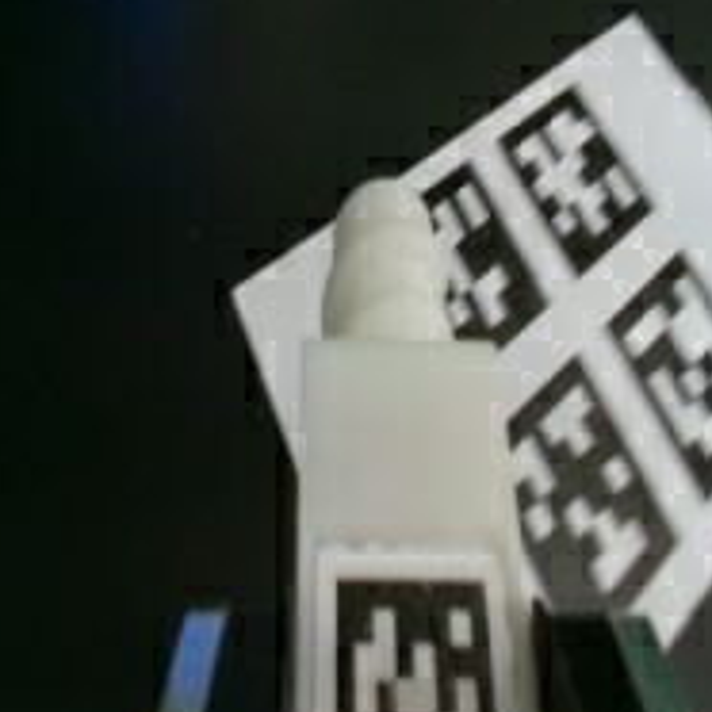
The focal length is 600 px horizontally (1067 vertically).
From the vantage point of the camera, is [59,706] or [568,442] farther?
[568,442]

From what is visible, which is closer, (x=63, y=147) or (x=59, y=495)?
(x=59, y=495)

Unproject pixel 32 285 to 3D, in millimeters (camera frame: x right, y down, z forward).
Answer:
(-103, -13, 196)

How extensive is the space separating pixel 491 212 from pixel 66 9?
174 mm

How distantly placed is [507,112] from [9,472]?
0.20 metres

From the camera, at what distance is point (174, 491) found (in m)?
0.18

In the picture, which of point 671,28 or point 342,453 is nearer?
point 342,453

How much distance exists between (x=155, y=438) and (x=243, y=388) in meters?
0.03

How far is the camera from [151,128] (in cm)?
22.6

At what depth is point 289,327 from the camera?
202mm

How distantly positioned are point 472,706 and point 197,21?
0.22m

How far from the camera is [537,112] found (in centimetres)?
25.5

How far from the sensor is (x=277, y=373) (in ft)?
0.64

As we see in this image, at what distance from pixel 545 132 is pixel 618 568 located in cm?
11.2

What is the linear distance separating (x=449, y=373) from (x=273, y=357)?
11.5 centimetres

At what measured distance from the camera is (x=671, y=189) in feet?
0.81

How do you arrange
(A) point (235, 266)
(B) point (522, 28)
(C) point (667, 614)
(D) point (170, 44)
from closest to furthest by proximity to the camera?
(C) point (667, 614)
(A) point (235, 266)
(D) point (170, 44)
(B) point (522, 28)

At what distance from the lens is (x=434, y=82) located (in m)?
0.25

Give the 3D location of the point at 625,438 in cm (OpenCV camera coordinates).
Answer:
(9.1, 1.6, 20.2)

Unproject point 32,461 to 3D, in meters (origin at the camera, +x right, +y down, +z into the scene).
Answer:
(-0.092, 0.017, 0.175)

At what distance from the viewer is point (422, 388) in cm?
8.8

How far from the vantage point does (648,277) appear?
0.23m

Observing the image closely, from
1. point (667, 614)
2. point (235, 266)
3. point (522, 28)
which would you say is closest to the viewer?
point (667, 614)
